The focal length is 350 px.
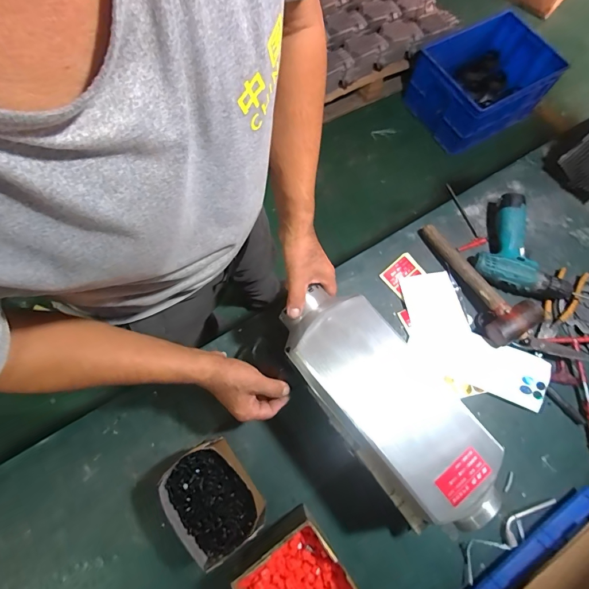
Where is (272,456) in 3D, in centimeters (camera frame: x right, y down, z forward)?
(-3.8, 28.2, 61.1)

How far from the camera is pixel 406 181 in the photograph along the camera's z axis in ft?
5.307

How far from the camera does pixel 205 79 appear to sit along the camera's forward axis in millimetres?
216

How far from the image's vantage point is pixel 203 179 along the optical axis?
286mm

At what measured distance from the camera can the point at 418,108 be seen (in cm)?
169.7

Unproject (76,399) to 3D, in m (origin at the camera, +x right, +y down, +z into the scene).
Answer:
(-0.793, 0.380, 1.276)

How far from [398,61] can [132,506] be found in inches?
80.78

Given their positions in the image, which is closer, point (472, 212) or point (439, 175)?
point (472, 212)

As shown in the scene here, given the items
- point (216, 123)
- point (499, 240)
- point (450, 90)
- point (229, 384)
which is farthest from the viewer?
point (450, 90)

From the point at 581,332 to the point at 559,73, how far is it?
4.708 ft

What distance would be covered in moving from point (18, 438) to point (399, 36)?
2.187m

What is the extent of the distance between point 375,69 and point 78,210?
1789mm

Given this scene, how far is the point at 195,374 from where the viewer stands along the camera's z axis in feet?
1.485

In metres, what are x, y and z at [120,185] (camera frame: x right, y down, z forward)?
(-0.104, -0.066, 0.211)

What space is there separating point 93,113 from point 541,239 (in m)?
0.859

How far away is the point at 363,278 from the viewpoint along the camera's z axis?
28.17 inches

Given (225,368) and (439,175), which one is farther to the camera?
(439,175)

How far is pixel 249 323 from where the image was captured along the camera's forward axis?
675 mm

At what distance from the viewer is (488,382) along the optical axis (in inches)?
25.36

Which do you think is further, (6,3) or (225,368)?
(225,368)

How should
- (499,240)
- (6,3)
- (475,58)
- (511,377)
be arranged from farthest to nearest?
(475,58)
(499,240)
(511,377)
(6,3)

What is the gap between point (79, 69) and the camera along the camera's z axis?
0.164 m

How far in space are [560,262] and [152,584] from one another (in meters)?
0.959
